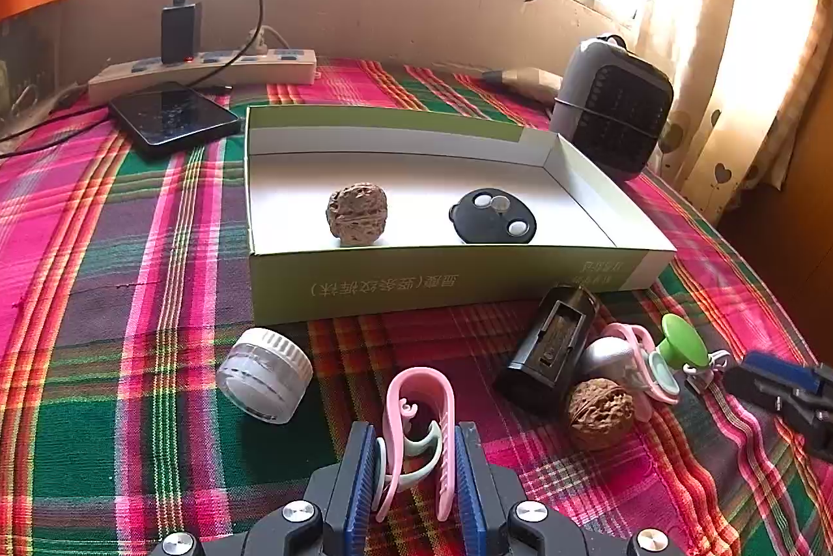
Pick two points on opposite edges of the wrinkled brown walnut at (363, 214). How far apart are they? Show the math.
Physical size ~ 2.8 cm
Endpoints: (325, 214), (387, 214)
Size in the image = 387 - 325 = 62 px
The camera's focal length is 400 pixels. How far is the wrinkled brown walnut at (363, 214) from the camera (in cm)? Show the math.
Depth = focal length * physical size / size in the image = 400 * 2.8 / 62 = 18.1 cm
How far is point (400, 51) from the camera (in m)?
0.490
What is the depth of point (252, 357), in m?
0.111
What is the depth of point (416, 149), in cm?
26.4
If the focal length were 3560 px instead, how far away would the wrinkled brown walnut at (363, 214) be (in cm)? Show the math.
Depth = focal length * physical size / size in the image = 3560 * 2.8 / 62 = 160.8 cm
